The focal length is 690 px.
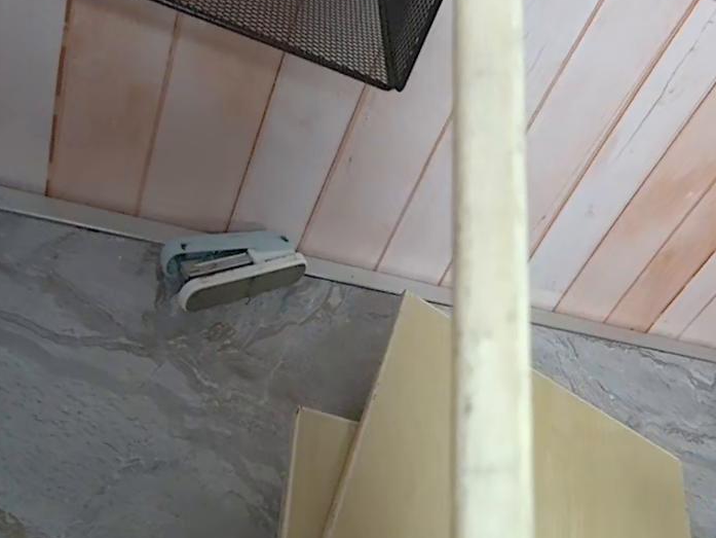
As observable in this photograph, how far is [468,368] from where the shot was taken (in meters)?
0.07

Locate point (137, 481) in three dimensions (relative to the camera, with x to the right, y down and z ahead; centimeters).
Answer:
(-12.9, 12.2, 46.8)

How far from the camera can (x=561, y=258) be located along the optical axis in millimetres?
674

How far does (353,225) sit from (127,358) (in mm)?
208

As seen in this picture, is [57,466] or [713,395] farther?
[713,395]

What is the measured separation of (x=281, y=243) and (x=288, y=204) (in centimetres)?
3.3

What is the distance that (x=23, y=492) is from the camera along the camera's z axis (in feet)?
1.47

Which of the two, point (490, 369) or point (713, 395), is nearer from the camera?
point (490, 369)

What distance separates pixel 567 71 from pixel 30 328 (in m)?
0.42

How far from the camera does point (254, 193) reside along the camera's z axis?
1.948 feet

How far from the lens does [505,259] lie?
75 mm

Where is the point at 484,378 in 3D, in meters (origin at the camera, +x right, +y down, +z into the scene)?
(0.014, 0.011, 0.073)

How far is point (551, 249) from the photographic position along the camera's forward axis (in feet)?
2.17

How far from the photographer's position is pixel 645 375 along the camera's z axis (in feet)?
2.25

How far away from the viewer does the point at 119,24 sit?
48.9 centimetres

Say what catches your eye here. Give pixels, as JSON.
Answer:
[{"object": "raised board", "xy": [488, 159]}]
